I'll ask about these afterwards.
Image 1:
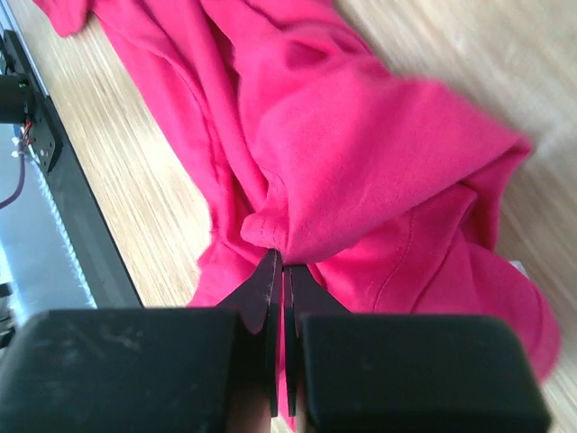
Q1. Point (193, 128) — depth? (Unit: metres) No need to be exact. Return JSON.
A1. {"result_m": 0.26}

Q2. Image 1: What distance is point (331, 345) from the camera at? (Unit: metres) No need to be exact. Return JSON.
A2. {"result_m": 0.03}

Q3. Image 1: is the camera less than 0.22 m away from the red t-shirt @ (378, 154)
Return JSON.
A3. {"result": true}

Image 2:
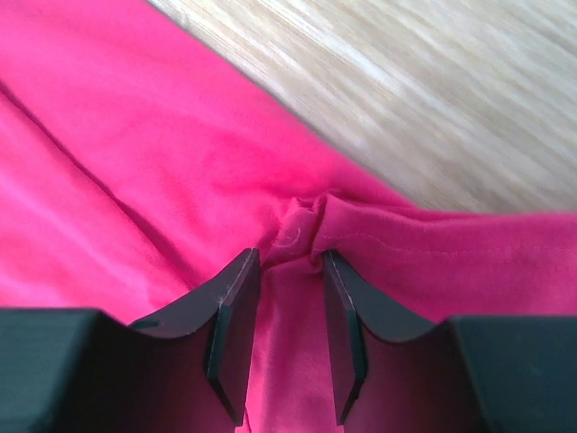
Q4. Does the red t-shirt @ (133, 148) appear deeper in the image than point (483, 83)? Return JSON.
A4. {"result": true}

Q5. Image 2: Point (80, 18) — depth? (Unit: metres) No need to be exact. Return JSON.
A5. {"result_m": 0.18}

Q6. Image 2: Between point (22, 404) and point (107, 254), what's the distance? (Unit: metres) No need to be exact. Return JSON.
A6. {"result_m": 0.16}

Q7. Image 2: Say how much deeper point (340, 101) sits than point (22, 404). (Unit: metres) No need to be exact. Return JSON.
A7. {"result_m": 0.12}

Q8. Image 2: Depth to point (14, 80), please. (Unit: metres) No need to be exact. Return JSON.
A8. {"result_m": 0.19}

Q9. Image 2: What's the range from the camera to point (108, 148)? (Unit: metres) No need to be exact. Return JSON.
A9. {"result_m": 0.18}

